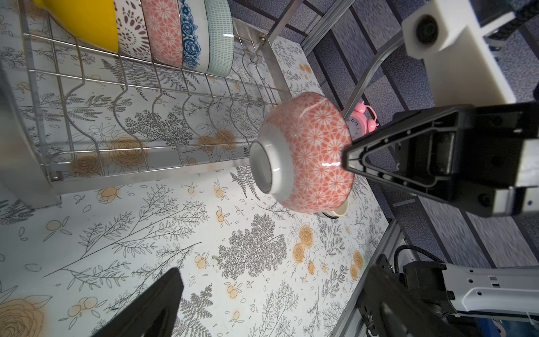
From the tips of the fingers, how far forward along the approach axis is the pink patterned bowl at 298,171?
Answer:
Approx. 0.07 metres
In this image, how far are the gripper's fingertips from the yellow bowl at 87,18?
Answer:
Approx. 0.28 metres
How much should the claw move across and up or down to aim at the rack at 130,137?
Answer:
Left by 0.19 metres, then up by 0.01 metres
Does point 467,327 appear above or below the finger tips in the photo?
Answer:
Below
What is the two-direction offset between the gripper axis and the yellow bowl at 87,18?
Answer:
Left by 0.18 metres, then up by 0.13 metres
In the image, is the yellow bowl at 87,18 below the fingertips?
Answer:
No
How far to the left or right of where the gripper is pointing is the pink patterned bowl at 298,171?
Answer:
Right by 0.02 metres
